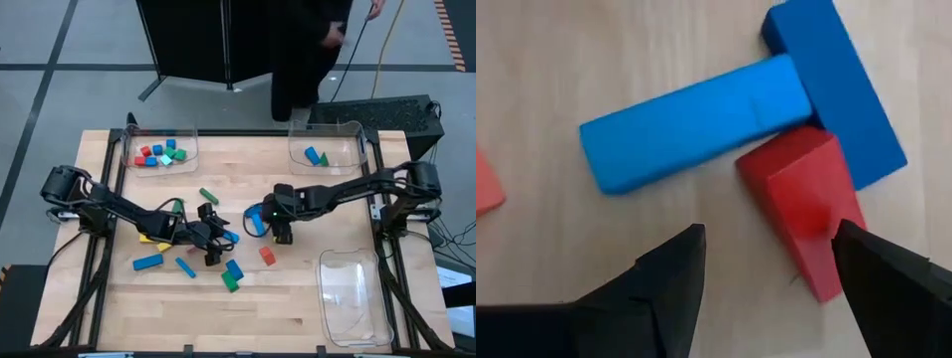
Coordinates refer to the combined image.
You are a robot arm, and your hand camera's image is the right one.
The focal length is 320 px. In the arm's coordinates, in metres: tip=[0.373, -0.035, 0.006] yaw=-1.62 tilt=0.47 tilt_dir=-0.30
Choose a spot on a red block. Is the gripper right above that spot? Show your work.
Red block: at (802, 210)
Spot straight below the gripper: (761, 233)
Error right in the image ≈ 0.010 m
Error up in the image ≈ 0.008 m
Image right, in the arm's axes = (cos(yaw), sin(yaw)) = (cos(-1.62), sin(-1.62)) = (-0.049, -0.999)
Image up, in the arm's axes = (-sin(yaw), cos(yaw)) = (0.999, -0.049)
Move = error right * image right + error up * image up = 0.010 * (-0.049, -0.999) + 0.008 * (0.999, -0.049) = (0.008, -0.010) m
Target = tip + move = (0.373, -0.035) + (0.008, -0.010) = (0.381, -0.045) m
Distance to move = sqrt(0.008^2 + (-0.010)^2) = 0.013 m
Lined up (within 0.02 m)? 0.013 < 0.02, so yes
